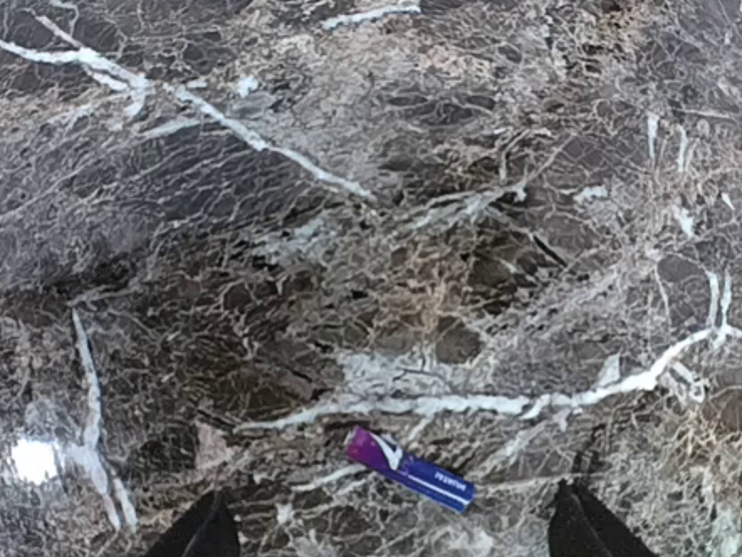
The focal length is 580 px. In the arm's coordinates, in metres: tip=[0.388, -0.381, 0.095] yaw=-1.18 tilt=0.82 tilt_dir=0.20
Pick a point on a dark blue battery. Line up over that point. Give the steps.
Dark blue battery: at (410, 468)
Where the gripper would land: (343, 482)
Offset right in the image: about 0.020 m
Offset up in the image: about 0.005 m
Image right, in the arm's axes = (cos(yaw), sin(yaw)) = (cos(-1.18), sin(-1.18)) = (0.381, -0.925)
Image up, in the arm's axes = (-sin(yaw), cos(yaw)) = (0.925, 0.381)
Move = offset right * image right + offset up * image up = 0.020 * (0.381, -0.925) + 0.005 * (0.925, 0.381) = (0.012, -0.017) m
Goal = tip + move = (0.388, -0.381) + (0.012, -0.017) = (0.400, -0.398) m
Length of the move = sqrt(0.012^2 + (-0.017)^2) = 0.021 m
Lined up before moving (within 0.02 m)? 0.021 >= 0.02, so no
